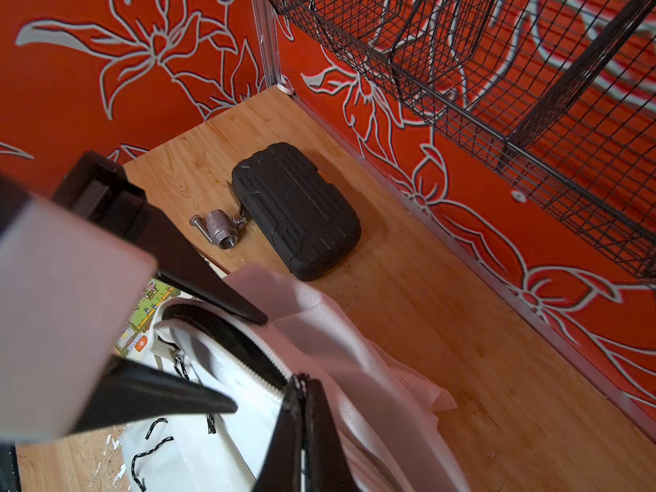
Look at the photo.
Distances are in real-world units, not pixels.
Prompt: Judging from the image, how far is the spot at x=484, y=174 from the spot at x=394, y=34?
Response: 0.233 m

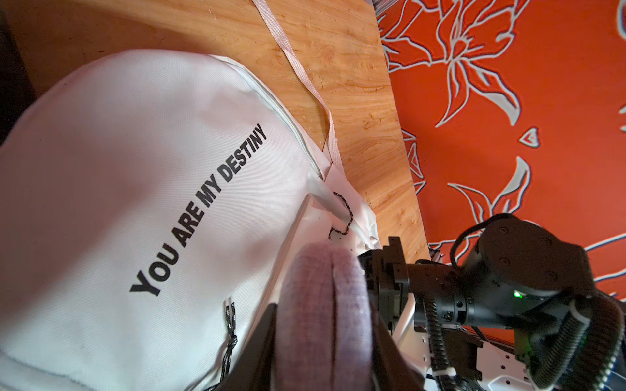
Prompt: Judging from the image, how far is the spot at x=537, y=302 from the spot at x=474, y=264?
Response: 0.046 m

